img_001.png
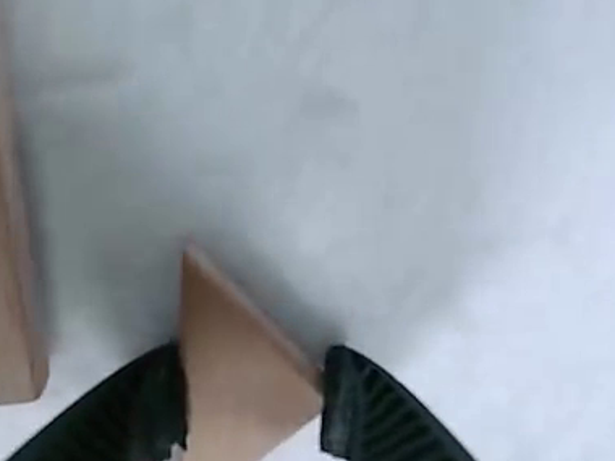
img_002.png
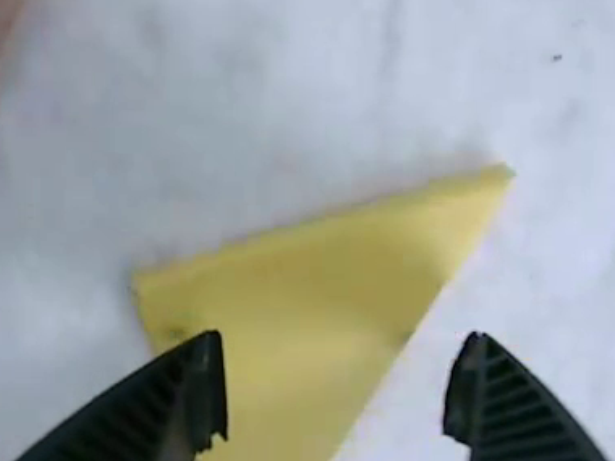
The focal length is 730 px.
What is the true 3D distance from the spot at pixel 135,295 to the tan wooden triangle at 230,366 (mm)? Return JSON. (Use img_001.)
{"estimate_mm": 20}
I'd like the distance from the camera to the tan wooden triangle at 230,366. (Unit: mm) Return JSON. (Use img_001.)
{"estimate_mm": 119}
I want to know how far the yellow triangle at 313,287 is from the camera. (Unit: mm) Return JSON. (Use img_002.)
{"estimate_mm": 137}
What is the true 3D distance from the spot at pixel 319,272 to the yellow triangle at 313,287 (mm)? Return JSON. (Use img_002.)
{"estimate_mm": 3}
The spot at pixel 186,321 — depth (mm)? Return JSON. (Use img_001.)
{"estimate_mm": 117}
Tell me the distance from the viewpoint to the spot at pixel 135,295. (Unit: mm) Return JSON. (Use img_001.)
{"estimate_mm": 117}
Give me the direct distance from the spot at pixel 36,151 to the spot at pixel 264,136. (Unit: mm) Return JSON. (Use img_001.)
{"estimate_mm": 34}
